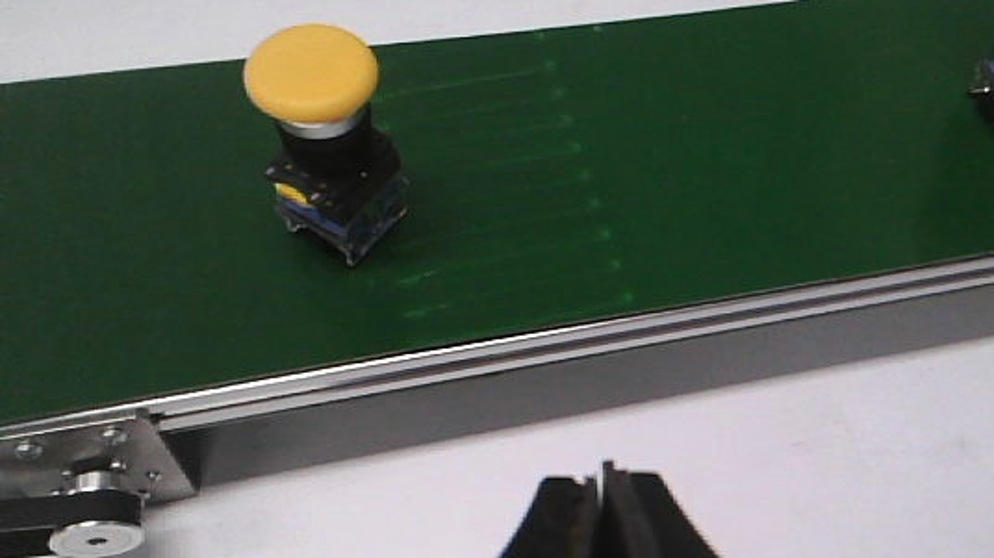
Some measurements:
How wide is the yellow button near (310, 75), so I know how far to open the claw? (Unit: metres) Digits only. 0.037
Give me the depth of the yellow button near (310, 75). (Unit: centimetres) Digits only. 26.2
